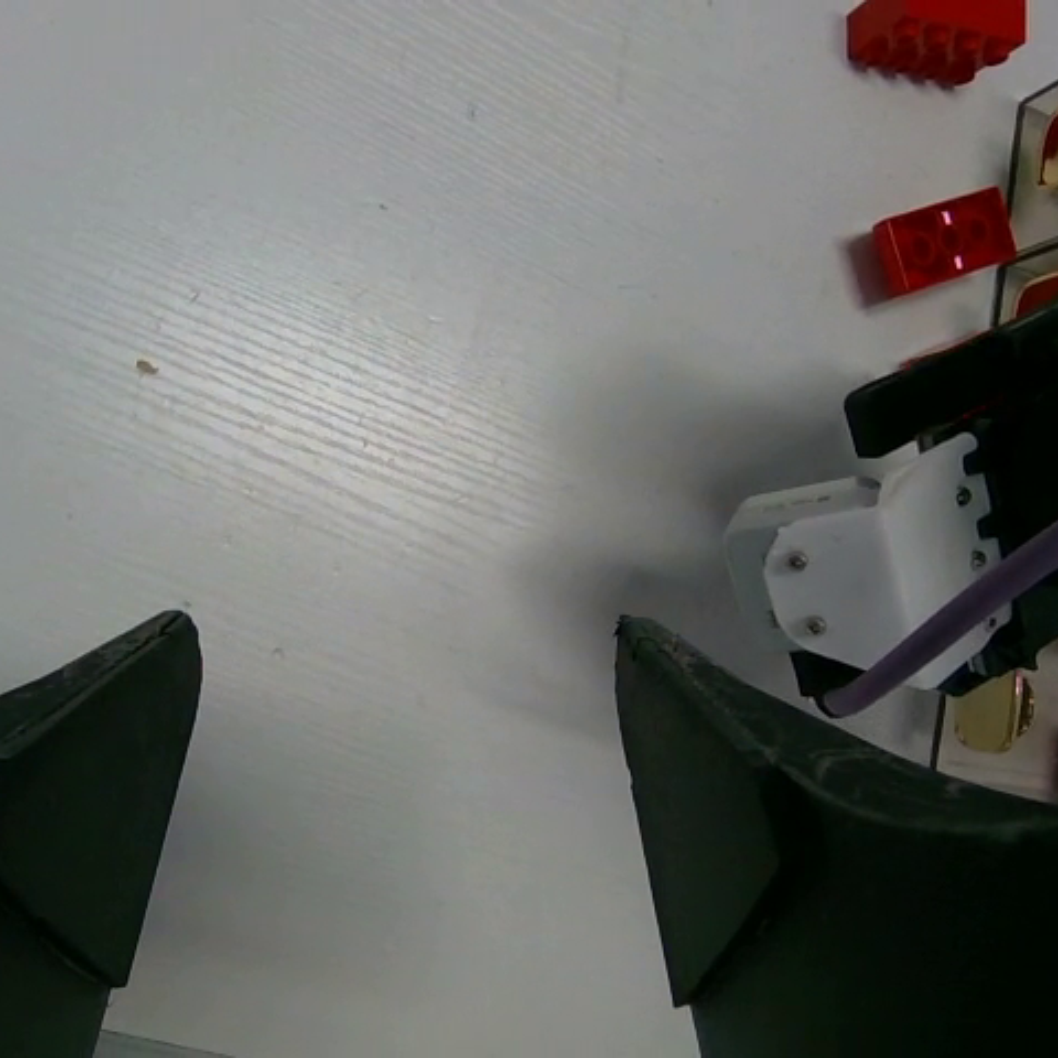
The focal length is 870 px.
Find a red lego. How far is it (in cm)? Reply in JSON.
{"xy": [940, 42], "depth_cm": 35.0}
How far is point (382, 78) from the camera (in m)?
0.31
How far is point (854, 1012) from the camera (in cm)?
6.7
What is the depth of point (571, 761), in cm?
32.6
